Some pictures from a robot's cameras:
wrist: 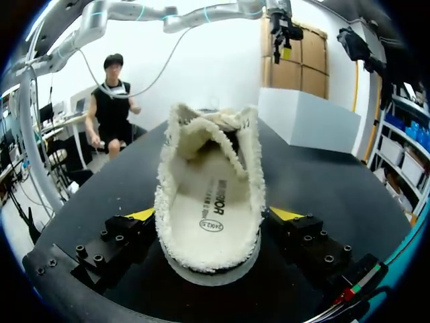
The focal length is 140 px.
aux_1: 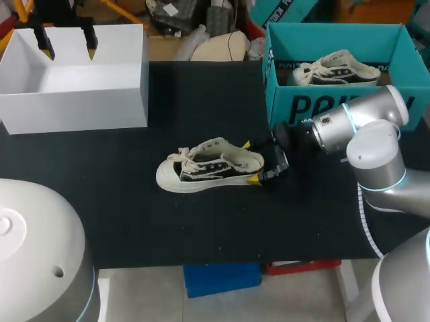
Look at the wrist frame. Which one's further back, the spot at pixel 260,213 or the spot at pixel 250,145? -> the spot at pixel 250,145
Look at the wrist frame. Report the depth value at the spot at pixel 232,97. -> around 138.9 cm
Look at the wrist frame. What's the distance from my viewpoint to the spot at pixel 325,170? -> around 22.2 cm
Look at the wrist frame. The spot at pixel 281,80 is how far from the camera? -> around 114.6 cm
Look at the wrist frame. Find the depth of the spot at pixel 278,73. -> around 112.0 cm
